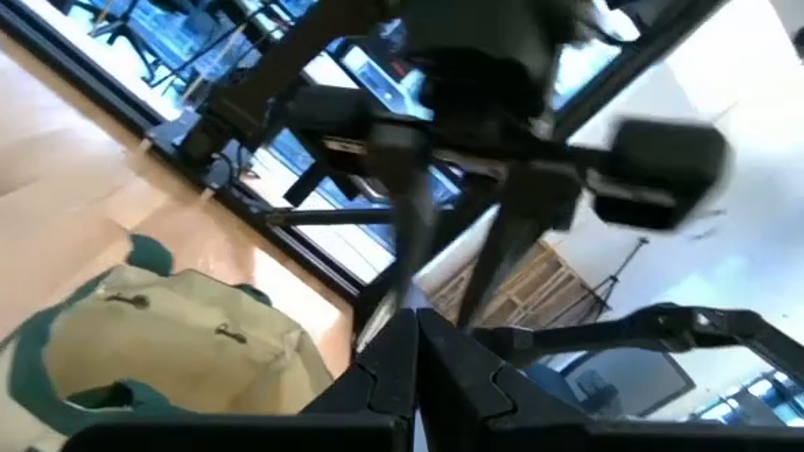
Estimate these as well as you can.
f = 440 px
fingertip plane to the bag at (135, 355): 13.7 centimeters
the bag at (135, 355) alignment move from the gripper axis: Left: 15.7 centimeters / down: 9.9 centimeters
